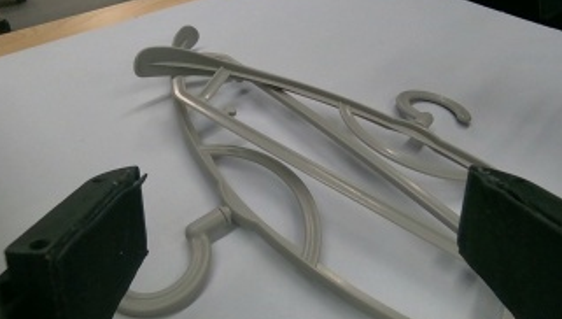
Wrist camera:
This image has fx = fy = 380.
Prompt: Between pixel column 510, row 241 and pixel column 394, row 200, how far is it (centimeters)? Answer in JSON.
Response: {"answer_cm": 18.7}

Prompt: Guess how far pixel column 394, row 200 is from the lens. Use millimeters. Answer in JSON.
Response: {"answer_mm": 264}

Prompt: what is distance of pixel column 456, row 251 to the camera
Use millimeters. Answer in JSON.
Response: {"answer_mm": 229}

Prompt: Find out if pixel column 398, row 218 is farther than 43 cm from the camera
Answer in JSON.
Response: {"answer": false}

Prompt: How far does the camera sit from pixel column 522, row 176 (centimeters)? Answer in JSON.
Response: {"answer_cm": 29.2}

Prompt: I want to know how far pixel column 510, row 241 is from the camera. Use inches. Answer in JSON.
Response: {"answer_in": 3.1}

